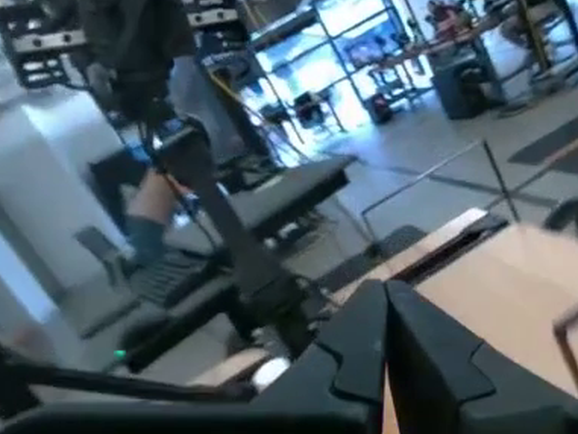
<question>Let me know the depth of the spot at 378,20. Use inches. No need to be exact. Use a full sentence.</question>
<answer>The estimated depth of the spot at 378,20 from the camera is 167 inches.</answer>
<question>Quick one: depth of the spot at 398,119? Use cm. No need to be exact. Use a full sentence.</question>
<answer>Relative to the camera, the spot at 398,119 sits at a depth of 475 centimeters.</answer>
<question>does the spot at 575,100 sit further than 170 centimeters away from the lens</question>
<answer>yes</answer>
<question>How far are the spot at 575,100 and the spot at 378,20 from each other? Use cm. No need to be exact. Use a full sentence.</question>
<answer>A straight line from the spot at 575,100 to the spot at 378,20 would be 178 centimeters long.</answer>
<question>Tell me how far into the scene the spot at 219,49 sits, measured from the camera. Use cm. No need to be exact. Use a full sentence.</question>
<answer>Seen from the camera, the spot at 219,49 lies at a depth of 42 centimeters.</answer>
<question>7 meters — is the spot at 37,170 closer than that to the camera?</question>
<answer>yes</answer>
